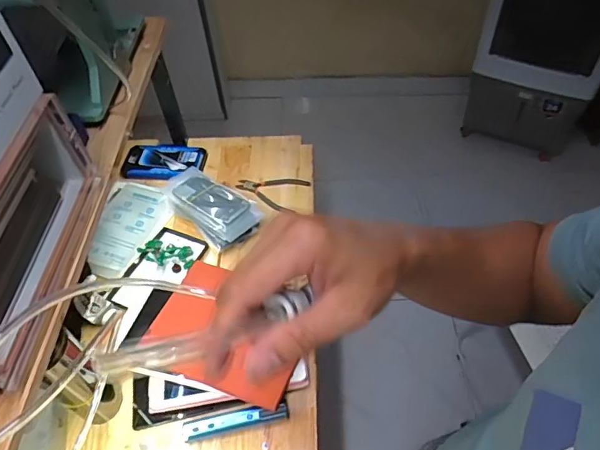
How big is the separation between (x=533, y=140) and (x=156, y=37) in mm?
1423

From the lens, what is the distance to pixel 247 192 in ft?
3.20

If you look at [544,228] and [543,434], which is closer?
[543,434]

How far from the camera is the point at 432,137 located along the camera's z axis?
181.4cm

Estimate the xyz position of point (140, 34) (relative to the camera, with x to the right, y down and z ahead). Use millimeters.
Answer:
(-264, -316, 806)

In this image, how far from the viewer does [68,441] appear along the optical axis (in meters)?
0.70

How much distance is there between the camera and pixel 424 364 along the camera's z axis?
55.41 inches

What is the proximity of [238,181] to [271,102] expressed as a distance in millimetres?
1164

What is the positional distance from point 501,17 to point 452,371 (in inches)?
44.06

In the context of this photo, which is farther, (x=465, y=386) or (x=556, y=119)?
(x=556, y=119)

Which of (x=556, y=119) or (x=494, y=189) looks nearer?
(x=556, y=119)

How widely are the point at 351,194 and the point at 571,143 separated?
0.83 meters

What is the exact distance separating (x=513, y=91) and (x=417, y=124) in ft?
1.23

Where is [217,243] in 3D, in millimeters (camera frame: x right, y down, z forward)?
(-150, 34, 875)

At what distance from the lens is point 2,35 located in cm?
45.2

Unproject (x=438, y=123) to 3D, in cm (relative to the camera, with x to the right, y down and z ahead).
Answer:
(52.8, -38.9, 178.0)

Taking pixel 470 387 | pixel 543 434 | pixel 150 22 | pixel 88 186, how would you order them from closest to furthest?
pixel 543 434, pixel 88 186, pixel 150 22, pixel 470 387

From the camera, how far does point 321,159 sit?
1851mm

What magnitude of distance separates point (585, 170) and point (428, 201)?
1.905 ft

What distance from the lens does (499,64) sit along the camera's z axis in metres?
1.47

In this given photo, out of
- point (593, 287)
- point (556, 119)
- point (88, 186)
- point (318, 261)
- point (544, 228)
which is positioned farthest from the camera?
point (556, 119)

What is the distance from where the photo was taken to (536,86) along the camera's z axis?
4.766 ft

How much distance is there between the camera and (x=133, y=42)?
2.554 feet
